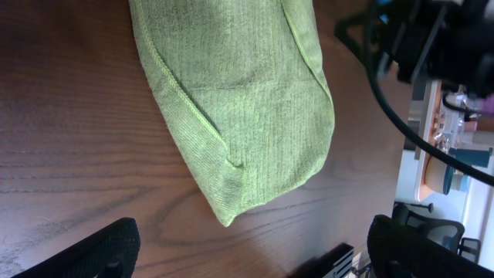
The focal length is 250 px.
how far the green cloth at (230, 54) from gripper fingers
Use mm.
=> 202 millimetres.
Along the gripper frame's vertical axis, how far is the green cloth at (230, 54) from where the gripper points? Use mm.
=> Up by 38 millimetres.
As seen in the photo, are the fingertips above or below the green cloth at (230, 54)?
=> Below.
